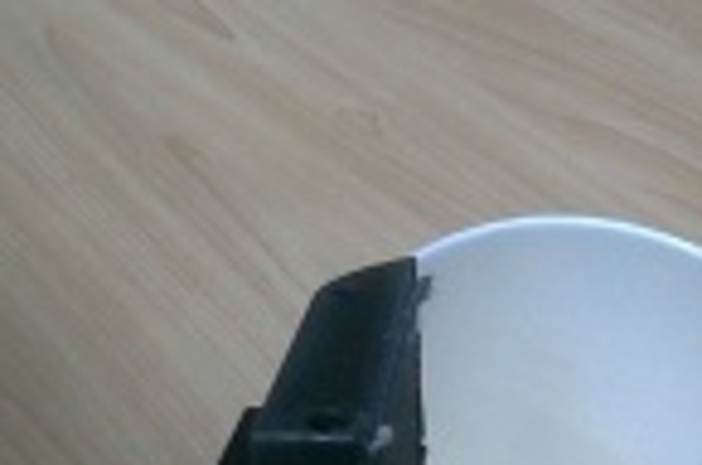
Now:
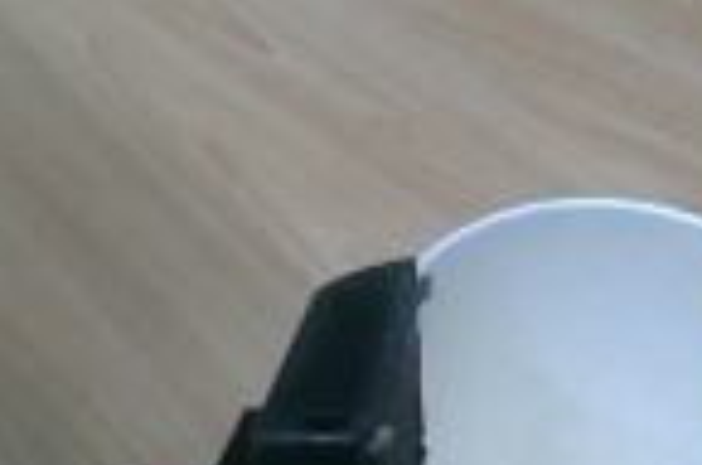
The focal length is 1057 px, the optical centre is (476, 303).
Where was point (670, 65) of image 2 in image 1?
[650, 50]
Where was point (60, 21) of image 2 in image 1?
[16, 9]
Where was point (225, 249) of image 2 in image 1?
[185, 251]
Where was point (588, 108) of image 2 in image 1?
[564, 97]
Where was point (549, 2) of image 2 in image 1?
out of view
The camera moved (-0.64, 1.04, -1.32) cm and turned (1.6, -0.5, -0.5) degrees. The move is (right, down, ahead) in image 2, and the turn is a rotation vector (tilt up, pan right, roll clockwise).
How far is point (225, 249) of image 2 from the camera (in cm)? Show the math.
In image 1: (185, 251)
Lens distortion: small
Without the rotation = (185, 251) rotated by (-1.6, 0.5, 0.5) degrees = (196, 278)
Shift in x = 196 - 225 = -29 px
Pixels from centre = 196 - 476 = -280 px
Depth = (focal length * move right - pixels from centre * move ahead) / shift = (1057 * (-0.64) - (-280) * (-1.32)) / (-29) = (-676.48 - 369.6) / (-29) = -1046.08 / (-29) = 36.1 cm
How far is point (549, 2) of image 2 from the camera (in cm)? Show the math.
In image 1: out of view, so can't triangulate
Estimated depth ~ 47.1 cm
